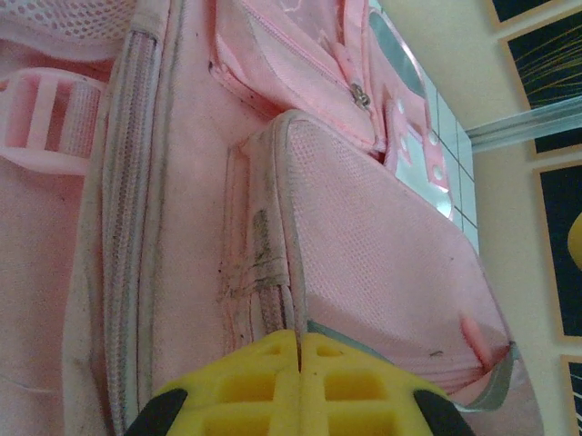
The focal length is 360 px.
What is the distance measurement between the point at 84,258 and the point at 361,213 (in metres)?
0.107

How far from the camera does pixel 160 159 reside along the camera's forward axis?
118 mm

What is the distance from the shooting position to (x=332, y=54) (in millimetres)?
211

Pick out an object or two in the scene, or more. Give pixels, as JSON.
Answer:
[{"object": "mesh pocket", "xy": [382, 263]}]

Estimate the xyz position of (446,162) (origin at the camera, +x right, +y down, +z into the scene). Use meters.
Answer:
(0.267, -0.098, 0.607)

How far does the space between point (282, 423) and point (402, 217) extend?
149 mm

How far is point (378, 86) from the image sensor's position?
0.247 meters

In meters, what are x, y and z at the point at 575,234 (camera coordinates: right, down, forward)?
(0.515, 0.027, 0.641)

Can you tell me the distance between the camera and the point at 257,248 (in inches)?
4.64

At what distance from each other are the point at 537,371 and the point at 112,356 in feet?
2.401

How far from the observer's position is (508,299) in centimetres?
67.0

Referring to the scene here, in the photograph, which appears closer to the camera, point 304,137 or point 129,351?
point 129,351

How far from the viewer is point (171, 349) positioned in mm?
111

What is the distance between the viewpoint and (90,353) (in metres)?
0.103

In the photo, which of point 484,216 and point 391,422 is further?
point 484,216

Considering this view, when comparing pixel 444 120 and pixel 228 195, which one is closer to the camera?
pixel 228 195

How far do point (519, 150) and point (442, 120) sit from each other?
24.9 centimetres

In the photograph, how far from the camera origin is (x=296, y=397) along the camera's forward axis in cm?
6.2
